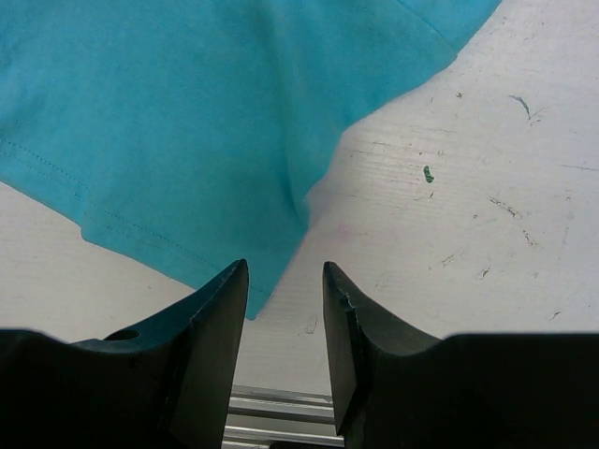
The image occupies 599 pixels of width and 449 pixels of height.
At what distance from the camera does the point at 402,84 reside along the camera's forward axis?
0.144 metres

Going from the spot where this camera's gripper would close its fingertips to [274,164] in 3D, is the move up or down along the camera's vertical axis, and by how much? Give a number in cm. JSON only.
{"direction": "up", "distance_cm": 4.6}

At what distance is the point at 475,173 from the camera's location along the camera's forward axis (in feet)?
0.531

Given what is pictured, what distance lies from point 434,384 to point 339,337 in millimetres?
57

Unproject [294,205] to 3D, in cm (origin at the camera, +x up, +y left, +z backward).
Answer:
(1.2, 0.3, -17.1)

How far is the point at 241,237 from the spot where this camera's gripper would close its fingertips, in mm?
40

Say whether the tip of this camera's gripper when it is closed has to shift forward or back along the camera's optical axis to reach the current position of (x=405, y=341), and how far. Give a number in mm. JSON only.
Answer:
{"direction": "back", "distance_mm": 76}

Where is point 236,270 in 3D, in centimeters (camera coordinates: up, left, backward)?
(-1.5, 2.3, -13.3)

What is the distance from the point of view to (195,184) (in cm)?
16.8

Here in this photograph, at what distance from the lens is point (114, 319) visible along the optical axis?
21.2cm

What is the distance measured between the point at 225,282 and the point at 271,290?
7.9cm

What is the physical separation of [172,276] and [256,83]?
106mm

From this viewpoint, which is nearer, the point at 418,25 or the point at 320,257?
the point at 418,25

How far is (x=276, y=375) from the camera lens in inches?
8.96

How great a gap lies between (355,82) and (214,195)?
7.9 centimetres

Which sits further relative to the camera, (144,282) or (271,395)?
(271,395)

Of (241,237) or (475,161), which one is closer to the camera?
(475,161)

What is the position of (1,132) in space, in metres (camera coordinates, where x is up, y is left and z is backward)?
(0.043, 0.130, -0.158)

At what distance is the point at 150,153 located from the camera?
16.2 centimetres

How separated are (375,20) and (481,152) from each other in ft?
0.233

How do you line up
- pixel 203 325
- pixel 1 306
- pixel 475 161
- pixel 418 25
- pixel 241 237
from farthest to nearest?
pixel 1 306 > pixel 241 237 > pixel 475 161 > pixel 418 25 > pixel 203 325

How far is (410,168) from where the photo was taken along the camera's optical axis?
0.532 feet

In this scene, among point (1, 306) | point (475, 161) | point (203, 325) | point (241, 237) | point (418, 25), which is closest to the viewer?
point (203, 325)

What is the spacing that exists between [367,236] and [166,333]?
4.74 inches

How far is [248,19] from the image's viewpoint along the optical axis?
0.136 metres

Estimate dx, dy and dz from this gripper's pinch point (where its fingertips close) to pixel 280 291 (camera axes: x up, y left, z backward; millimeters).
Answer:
(-16, 4, -47)

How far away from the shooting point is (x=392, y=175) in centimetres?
16.4
